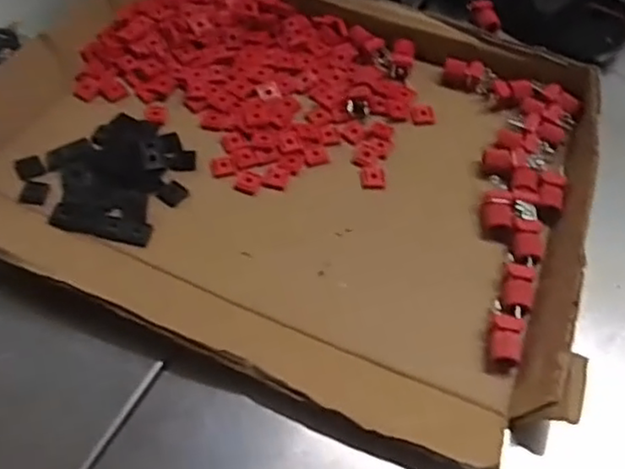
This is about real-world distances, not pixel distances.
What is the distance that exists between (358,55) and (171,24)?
0.126 m

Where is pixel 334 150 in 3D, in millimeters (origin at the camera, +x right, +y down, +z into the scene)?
(13, -50, 394)

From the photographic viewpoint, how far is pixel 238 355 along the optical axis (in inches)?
12.20

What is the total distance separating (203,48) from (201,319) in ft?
0.645

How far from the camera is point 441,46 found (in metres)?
0.430

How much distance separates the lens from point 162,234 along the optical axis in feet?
1.150

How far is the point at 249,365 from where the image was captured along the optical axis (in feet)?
1.012

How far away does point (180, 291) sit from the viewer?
330 mm

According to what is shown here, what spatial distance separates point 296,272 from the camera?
0.350m

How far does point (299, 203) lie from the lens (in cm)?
37.3

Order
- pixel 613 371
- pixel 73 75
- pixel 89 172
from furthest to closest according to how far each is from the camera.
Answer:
pixel 613 371 > pixel 73 75 > pixel 89 172

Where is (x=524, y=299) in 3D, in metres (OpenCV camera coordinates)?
(0.105, 0.032, 0.335)

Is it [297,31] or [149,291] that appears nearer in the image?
[149,291]

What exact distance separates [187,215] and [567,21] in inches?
11.80

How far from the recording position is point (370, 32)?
1.443 feet

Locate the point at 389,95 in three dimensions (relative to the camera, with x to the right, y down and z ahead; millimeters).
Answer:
(48, -88, 417)

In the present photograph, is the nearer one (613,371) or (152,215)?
(152,215)

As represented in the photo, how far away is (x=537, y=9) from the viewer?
46.9 centimetres

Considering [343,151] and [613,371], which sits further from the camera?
[613,371]

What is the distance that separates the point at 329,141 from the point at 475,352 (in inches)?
5.84

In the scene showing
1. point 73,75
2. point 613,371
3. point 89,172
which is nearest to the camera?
point 89,172

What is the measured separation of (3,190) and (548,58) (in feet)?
1.080

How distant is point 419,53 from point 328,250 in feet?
0.524
